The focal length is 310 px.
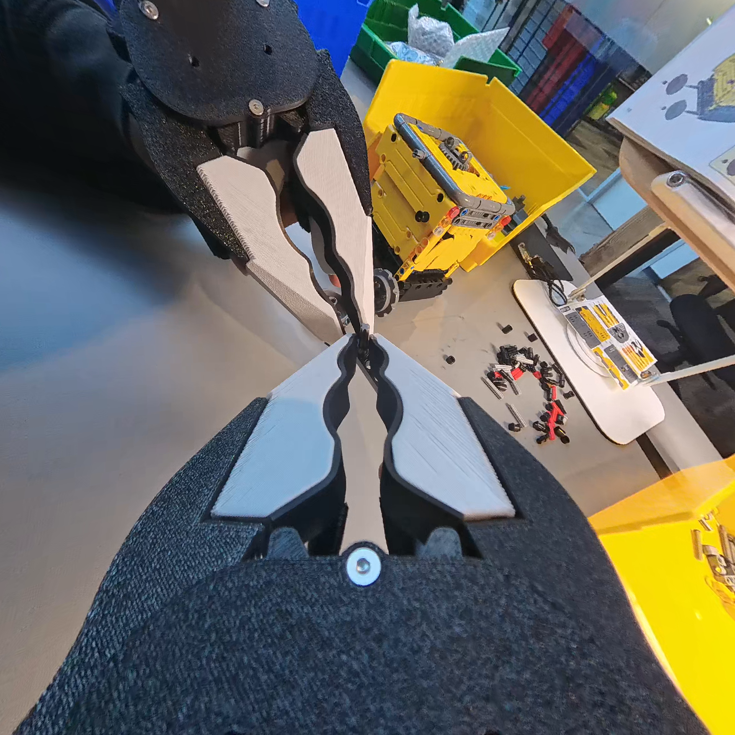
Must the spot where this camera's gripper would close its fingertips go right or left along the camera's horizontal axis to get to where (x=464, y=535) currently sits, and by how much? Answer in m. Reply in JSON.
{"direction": "right", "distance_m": 0.019}

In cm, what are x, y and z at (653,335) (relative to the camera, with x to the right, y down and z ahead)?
(212.1, -23.7, 228.8)

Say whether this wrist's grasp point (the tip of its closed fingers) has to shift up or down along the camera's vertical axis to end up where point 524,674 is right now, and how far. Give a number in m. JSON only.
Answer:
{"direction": "down", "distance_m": 0.055}

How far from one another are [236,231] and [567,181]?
21.67 inches

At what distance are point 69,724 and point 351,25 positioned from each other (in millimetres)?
612

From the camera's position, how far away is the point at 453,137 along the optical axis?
0.24 m

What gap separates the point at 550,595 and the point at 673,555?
0.36m

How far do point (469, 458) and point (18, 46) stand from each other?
0.30m

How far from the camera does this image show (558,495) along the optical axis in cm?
6.8

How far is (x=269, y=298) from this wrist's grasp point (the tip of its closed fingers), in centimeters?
12.1

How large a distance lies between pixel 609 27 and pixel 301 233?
5.22m

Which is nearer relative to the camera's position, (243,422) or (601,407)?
(243,422)

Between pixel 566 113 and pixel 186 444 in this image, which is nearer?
pixel 186 444

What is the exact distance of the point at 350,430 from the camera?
8.46 inches

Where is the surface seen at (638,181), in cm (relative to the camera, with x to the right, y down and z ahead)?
(25.5, -17.5, 29.0)

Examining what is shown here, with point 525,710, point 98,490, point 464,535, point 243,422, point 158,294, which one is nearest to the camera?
point 525,710

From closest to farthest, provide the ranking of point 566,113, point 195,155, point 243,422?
point 243,422 → point 195,155 → point 566,113

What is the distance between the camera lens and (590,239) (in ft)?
9.16

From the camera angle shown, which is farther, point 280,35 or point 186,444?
point 186,444

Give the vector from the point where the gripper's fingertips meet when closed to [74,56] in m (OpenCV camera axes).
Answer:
(-0.159, -0.154, 0.015)

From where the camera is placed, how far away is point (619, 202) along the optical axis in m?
3.16

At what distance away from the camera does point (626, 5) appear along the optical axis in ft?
10.15

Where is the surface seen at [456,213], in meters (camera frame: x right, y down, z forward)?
(0.062, -0.107, 0.214)

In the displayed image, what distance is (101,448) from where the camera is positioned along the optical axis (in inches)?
6.09

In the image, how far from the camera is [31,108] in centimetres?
18.6

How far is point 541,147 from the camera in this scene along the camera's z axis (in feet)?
1.55

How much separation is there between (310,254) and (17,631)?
10.78 inches
